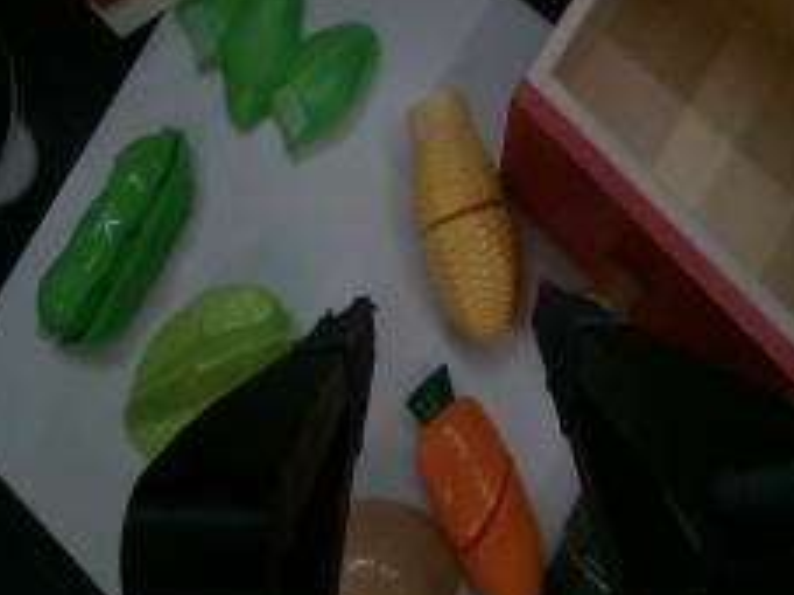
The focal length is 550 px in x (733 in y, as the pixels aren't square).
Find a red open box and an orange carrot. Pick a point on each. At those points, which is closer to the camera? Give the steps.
Red open box: at (732, 68), depth ~ 24.7 cm
Orange carrot: at (477, 495), depth ~ 20.0 cm
Depths: 20.0 < 24.7
Closer to the camera: orange carrot
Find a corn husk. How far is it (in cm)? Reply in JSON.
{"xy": [281, 43], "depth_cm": 25.6}
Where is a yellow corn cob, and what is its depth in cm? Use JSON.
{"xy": [463, 218], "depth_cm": 21.3}
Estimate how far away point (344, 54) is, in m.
0.252
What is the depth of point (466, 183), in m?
0.215
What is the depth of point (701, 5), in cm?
25.3
